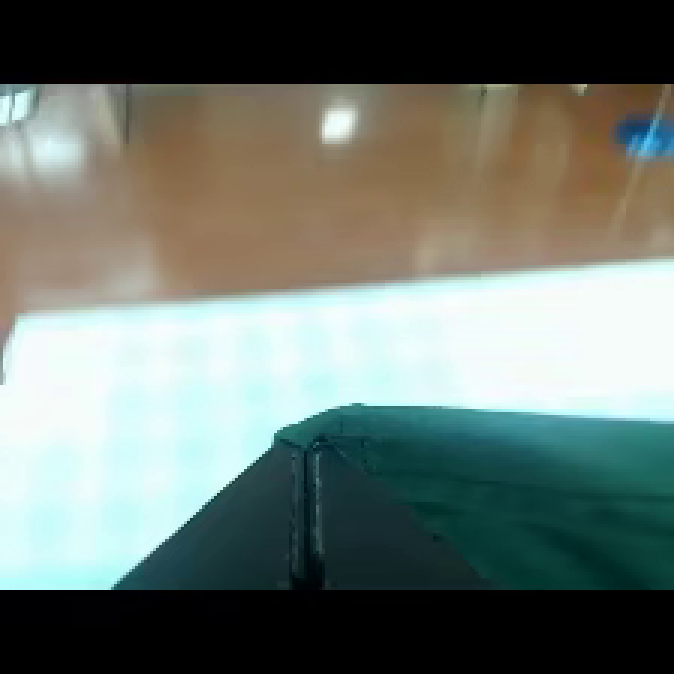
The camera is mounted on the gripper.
[request] How much distance separates the camera from pixel (335,221)?
(A) 3000 mm (B) 1789 mm (C) 1067 mm (D) 636 mm
[reply] (C) 1067 mm
[request] What's the distance from my viewpoint to pixel (22,188)?
(A) 1140 mm (B) 2248 mm
[reply] (A) 1140 mm
[request] For this image, determine the depth of pixel (257,326).
(A) 455 mm (B) 931 mm
[reply] (B) 931 mm
[request] At what distance from the camera does pixel (458,299) appear?
(A) 1638 mm (B) 955 mm (C) 2811 mm (D) 557 mm
[reply] (B) 955 mm
[request] Tell me the distance between pixel (22,188) and pixel (257,326).
(A) 494 mm (B) 273 mm
[reply] (A) 494 mm
[request] For pixel (359,145) and pixel (127,488), whose distance to the camera is larger?
(A) pixel (127,488) (B) pixel (359,145)
[reply] (B) pixel (359,145)
[request] From pixel (359,145), how far is pixel (458,299)?
(A) 376 mm (B) 561 mm
[reply] (A) 376 mm
[request] Find the depth of pixel (46,112).
(A) 1284 mm (B) 693 mm
[reply] (A) 1284 mm
